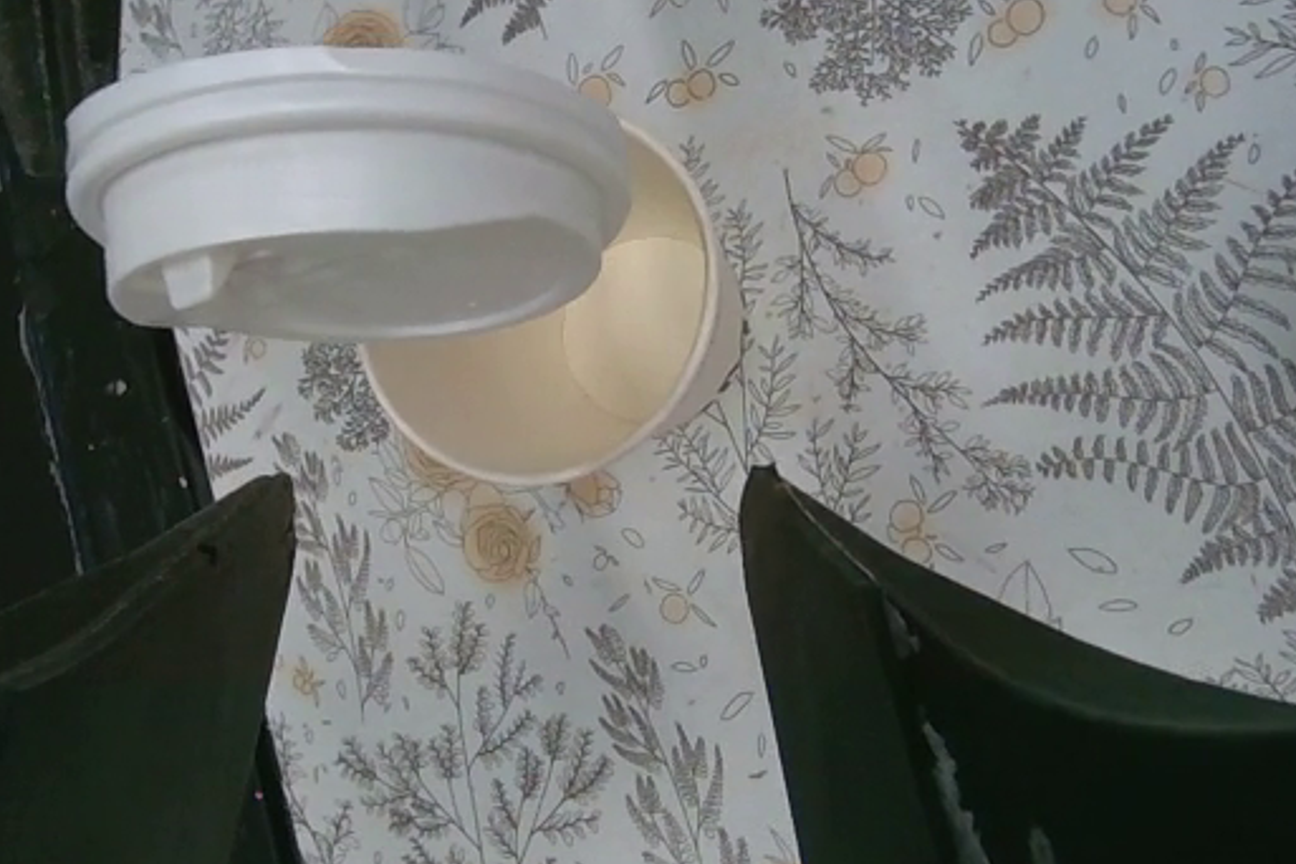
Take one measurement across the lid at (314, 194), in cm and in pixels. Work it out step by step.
True span: about 7.9 cm
Opposite edges: (69, 194), (627, 194)
Span in pixels = 627 - 69 = 558 px
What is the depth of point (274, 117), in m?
0.117
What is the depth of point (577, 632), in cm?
33.1
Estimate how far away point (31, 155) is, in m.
0.138
